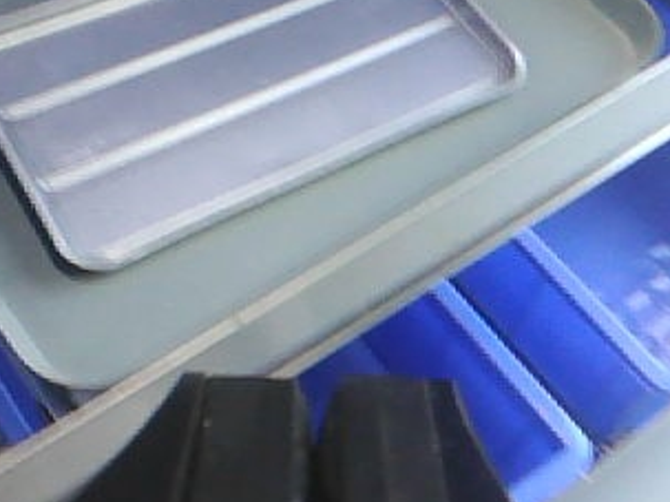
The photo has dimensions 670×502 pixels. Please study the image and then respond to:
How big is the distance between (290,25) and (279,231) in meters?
0.12

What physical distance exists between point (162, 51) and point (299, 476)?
0.44 metres

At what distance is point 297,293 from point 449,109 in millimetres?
122

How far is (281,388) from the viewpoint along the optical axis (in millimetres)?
109

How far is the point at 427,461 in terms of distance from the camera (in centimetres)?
9.9

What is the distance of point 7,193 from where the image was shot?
1.520ft

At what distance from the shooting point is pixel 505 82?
1.681 feet

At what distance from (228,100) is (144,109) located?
1.51 inches

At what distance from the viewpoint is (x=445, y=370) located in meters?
0.94

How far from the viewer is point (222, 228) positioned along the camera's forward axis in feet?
1.55

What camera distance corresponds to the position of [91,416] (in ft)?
1.30

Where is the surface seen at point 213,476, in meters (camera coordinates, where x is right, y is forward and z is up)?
(-0.011, 0.095, -0.019)

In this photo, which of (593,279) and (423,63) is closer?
(423,63)

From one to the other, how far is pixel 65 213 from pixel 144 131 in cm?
5.5

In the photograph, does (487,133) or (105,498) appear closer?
(105,498)

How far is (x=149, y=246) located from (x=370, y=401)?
1.166 ft

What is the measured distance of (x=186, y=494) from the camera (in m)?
0.09

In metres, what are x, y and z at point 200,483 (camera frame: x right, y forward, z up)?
(-0.012, 0.094, -0.020)

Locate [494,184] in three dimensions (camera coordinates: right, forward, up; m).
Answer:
(0.070, 0.485, 0.029)

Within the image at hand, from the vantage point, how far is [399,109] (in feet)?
1.65

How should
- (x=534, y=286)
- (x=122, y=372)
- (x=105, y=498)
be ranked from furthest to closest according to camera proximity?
(x=534, y=286) > (x=122, y=372) > (x=105, y=498)

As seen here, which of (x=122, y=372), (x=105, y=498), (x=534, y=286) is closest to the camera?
(x=105, y=498)
